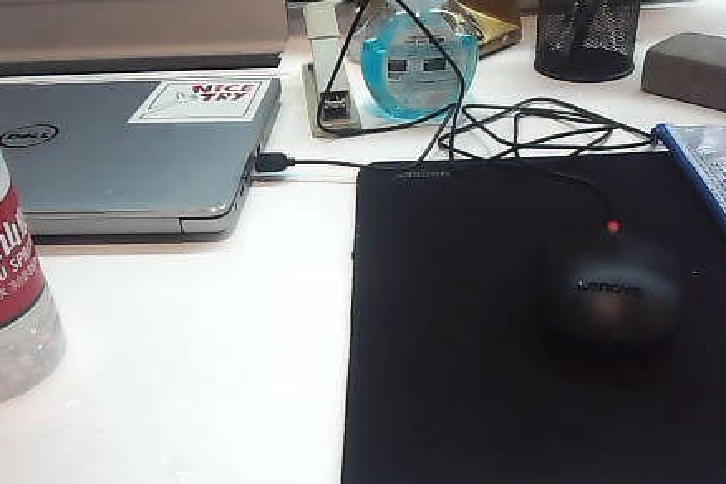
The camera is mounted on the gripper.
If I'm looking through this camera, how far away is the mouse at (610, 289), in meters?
~0.322 meters
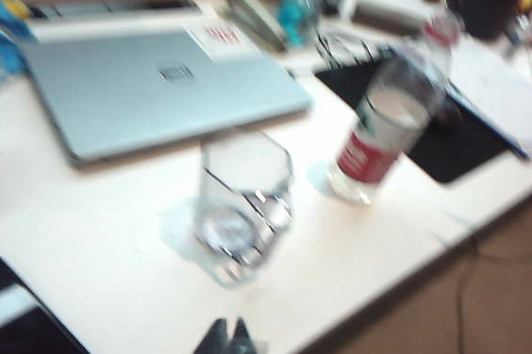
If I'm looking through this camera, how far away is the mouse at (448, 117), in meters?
~0.653 meters
